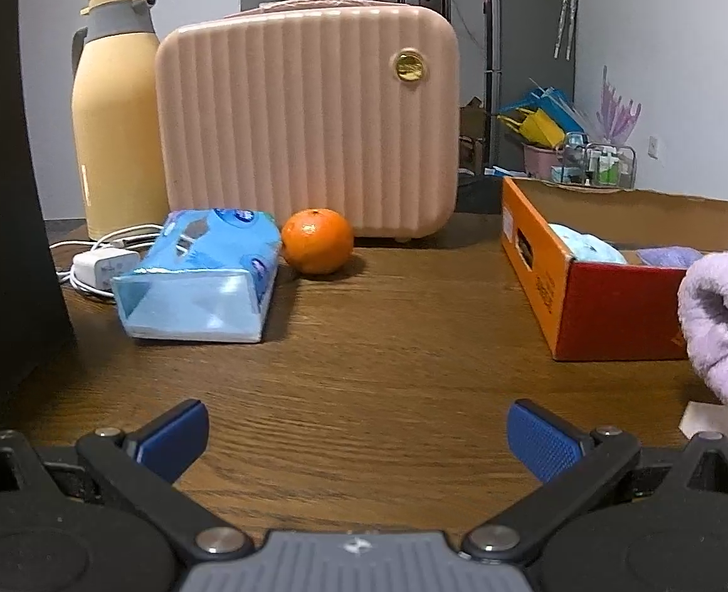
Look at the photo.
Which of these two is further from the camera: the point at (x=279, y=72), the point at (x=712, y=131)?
point at (x=712, y=131)

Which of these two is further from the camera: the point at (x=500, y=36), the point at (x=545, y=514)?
point at (x=500, y=36)

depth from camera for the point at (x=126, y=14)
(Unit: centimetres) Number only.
41.9

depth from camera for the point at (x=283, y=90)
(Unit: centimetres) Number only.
40.4

